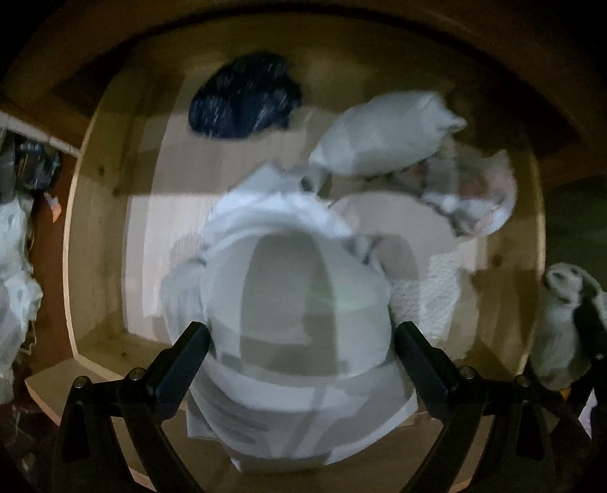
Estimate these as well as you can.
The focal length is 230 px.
Input: Say which is more distant from the camera: pixel (138, 296) or the plain light grey bundled garment seen at (383, 133).
Output: Pixel (138, 296).
Input: Find the distance between pixel (138, 296) and the plain light grey bundled garment seen at (383, 133).
Output: About 0.231m.
Input: the depth at pixel (407, 142)?
Output: About 0.115m.
Input: Range to pixel (447, 167)?
Output: About 0.127m.
